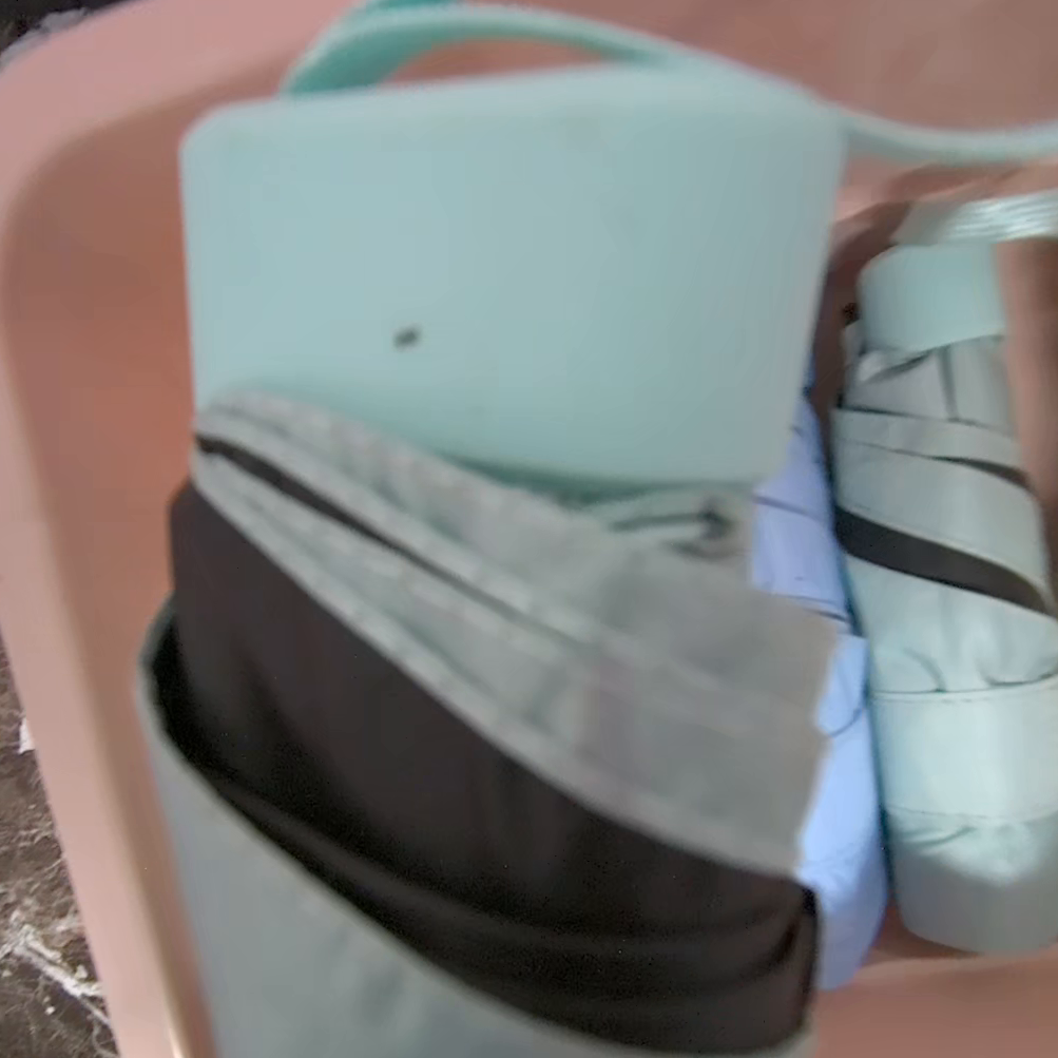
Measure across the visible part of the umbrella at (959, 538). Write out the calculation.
Actual size ≈ 16.3 cm
Opposite edges: (955, 206), (965, 949)
Size in pixels = √((965 − 955)² + (949 − 206)²) = 743 px
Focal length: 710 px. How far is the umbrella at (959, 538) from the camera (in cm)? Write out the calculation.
Distance from the camera = focal length × actual size / size in pixels = 710 × 16.3 / 743 = 15.6 cm
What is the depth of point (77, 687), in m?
0.103
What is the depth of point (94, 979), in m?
0.281
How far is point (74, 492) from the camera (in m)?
0.104
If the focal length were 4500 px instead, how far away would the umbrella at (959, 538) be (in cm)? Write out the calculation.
Distance from the camera = focal length × actual size / size in pixels = 4500 × 16.3 / 743 = 98.7 cm
